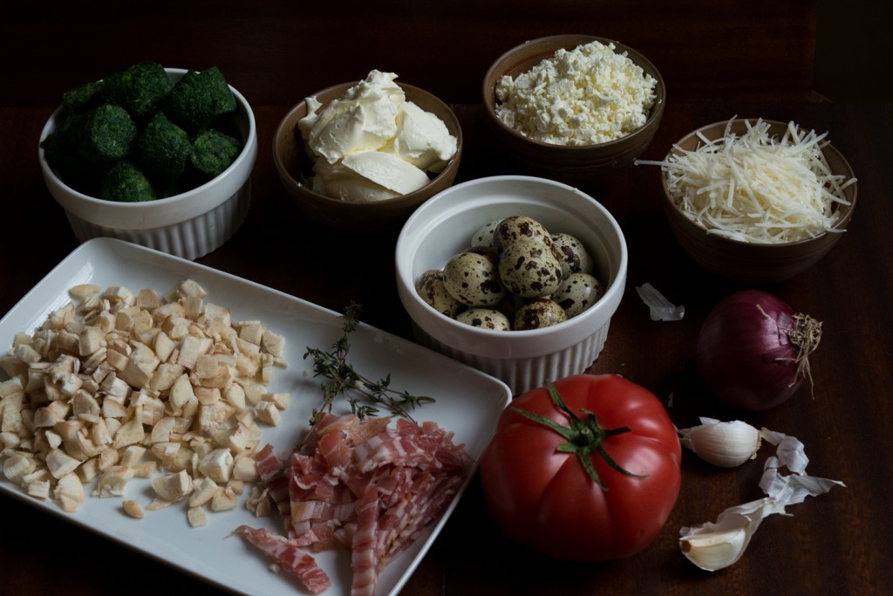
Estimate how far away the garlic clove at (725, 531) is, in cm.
76.8
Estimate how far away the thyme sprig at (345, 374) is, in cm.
82.9
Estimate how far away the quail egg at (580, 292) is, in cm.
83.2
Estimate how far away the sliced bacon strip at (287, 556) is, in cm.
76.1
